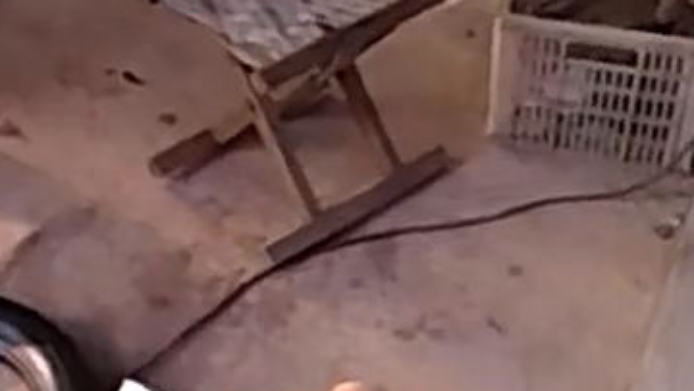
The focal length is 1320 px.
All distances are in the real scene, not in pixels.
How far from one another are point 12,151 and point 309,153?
43.5cm

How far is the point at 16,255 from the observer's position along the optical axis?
175.7 cm

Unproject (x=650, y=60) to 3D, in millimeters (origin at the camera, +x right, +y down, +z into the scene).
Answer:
(402, -179, 1766)

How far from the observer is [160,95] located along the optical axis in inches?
80.28

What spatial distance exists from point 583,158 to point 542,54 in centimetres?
17.3

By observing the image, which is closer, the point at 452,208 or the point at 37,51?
the point at 452,208

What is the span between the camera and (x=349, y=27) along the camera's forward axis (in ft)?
5.232

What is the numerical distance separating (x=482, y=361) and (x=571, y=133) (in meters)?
0.445

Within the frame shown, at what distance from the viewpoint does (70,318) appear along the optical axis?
164.9 centimetres

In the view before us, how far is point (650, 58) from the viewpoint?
1762mm

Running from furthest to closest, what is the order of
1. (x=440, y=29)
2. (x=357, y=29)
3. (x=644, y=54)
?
(x=440, y=29) > (x=644, y=54) > (x=357, y=29)

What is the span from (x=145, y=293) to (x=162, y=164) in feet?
0.774

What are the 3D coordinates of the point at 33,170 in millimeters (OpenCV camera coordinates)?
(-448, -36, 1875)

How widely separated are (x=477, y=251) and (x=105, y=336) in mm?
495

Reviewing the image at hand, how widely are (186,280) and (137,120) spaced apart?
36.2cm

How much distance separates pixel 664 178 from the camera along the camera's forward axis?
5.968ft

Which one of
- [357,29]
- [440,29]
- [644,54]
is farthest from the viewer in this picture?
[440,29]

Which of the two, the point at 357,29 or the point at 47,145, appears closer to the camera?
the point at 357,29

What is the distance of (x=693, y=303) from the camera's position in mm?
1579

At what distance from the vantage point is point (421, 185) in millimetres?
1849

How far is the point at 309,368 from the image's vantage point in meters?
1.613

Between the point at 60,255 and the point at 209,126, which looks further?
the point at 209,126

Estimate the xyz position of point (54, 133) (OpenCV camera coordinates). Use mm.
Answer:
(-433, -91, 1945)
